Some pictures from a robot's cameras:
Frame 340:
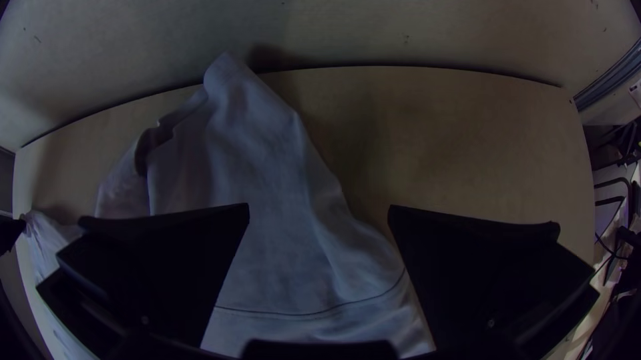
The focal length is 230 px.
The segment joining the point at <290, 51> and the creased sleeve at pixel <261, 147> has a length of 8.1cm.
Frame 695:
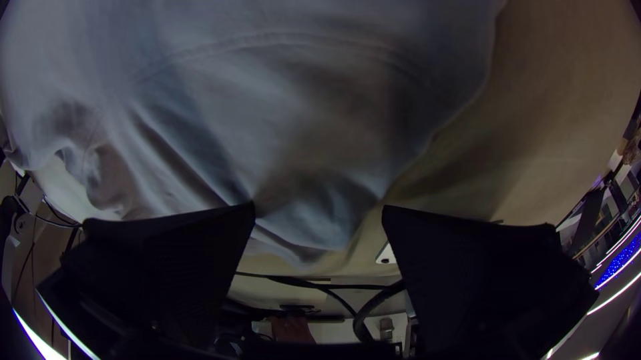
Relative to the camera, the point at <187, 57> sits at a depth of 6.2cm.
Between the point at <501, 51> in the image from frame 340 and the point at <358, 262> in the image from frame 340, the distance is 22.8cm.
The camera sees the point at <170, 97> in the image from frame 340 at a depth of 15.8cm.
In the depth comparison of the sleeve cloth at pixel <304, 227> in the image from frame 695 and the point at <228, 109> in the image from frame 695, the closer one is the point at <228, 109> in the image from frame 695.
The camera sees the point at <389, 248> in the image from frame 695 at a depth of 16.0cm.
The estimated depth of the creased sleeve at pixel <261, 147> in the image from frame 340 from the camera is 14.5cm.
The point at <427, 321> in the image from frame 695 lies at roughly 6.6cm from the camera.
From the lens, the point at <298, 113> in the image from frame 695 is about 7.8cm away.
